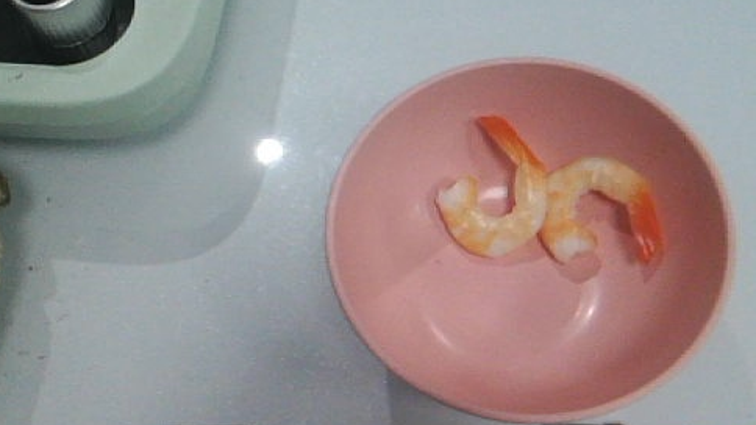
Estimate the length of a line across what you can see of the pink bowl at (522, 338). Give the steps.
Real size: about 13.2 cm
Edge pixels: (350, 150), (709, 330)
Size in pixels = sqrt((709 - 350)^2 + (330 - 150)^2) = 402 px
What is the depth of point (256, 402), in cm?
30.5
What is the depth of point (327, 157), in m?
0.342
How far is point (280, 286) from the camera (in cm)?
32.2
